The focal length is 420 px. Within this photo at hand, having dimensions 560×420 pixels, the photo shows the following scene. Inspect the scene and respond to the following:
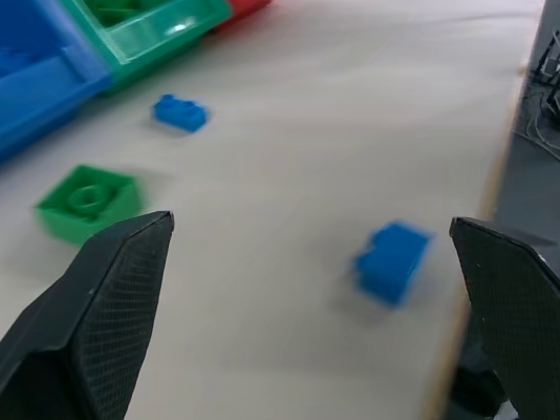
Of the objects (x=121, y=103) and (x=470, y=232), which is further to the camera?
(x=121, y=103)

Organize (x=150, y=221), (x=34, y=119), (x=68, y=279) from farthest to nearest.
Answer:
(x=34, y=119)
(x=150, y=221)
(x=68, y=279)

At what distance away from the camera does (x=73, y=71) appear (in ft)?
0.722

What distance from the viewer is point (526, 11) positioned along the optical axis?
15.15 inches

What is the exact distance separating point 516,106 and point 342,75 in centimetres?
11.7

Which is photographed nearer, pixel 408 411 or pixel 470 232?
pixel 470 232

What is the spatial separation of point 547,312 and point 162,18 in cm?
27.2

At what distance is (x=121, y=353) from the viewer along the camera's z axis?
0.071 meters

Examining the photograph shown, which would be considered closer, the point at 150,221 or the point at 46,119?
the point at 150,221

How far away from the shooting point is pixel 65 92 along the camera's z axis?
0.215 metres

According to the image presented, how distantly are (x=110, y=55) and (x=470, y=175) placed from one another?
0.210 m

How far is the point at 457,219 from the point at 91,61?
0.211 metres

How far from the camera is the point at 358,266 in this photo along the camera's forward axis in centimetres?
16.1

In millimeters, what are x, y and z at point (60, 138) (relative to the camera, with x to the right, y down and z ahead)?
(-127, -42, 237)

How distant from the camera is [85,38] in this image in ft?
0.746

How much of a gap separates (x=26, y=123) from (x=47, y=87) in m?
0.023

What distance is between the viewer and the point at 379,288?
160 millimetres

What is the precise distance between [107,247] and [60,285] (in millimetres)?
11

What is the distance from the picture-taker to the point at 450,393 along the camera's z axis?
138 millimetres

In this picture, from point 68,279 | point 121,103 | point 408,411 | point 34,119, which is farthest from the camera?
point 121,103

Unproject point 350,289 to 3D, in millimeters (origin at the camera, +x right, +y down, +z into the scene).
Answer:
(28, 31, 165)

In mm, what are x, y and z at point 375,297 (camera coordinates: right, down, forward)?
(37, 34, 162)

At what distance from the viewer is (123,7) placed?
32.3 cm
